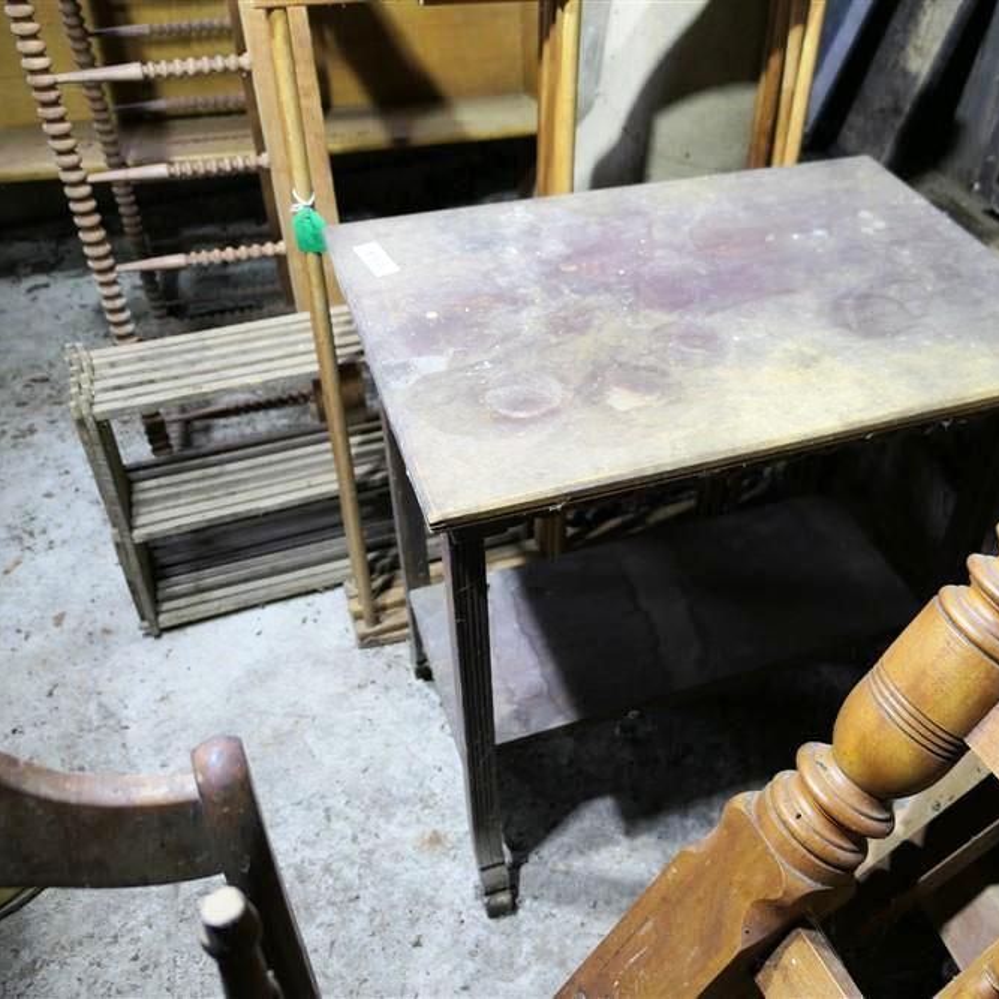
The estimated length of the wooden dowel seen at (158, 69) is thirty-two centimetres.
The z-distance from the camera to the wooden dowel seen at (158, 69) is two hundred four centimetres.
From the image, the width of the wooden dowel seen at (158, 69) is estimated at three centimetres.
